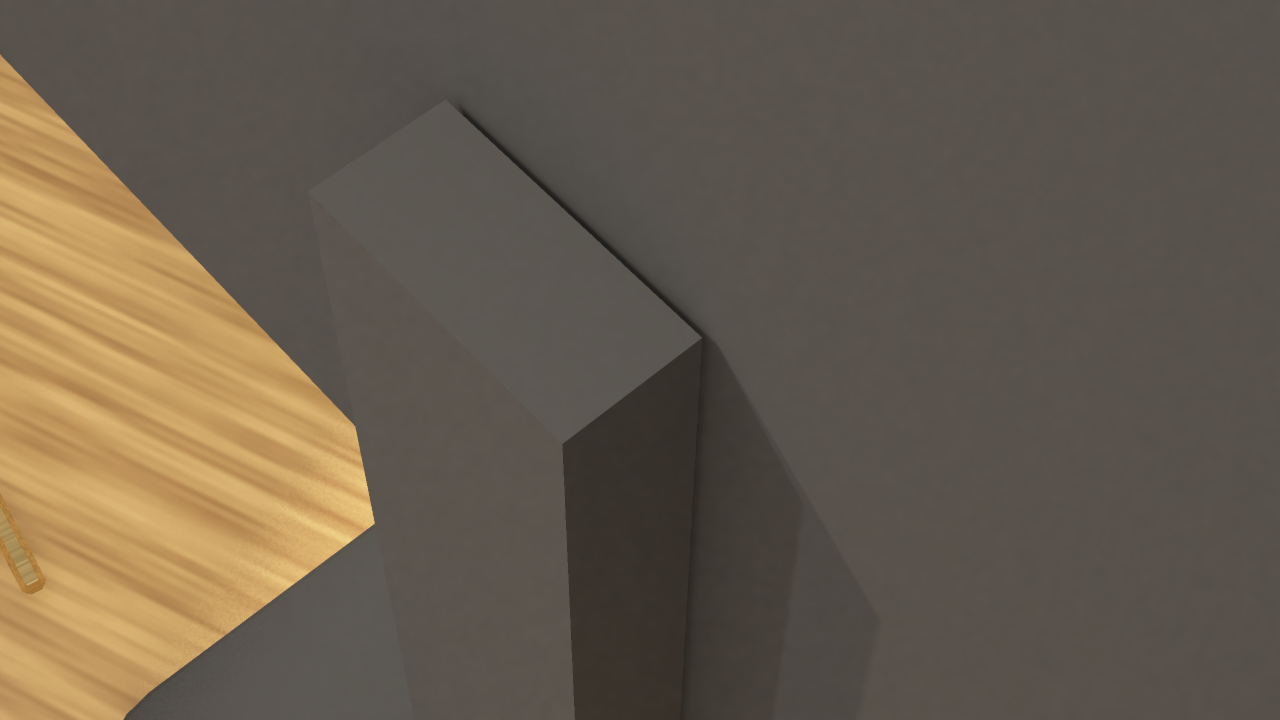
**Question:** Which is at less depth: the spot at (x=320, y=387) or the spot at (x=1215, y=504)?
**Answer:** The spot at (x=1215, y=504)

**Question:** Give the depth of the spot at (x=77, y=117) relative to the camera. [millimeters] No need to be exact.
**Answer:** 506 mm

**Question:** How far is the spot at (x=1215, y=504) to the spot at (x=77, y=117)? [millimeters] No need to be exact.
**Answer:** 344 mm

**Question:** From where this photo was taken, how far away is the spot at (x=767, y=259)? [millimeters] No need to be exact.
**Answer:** 273 mm

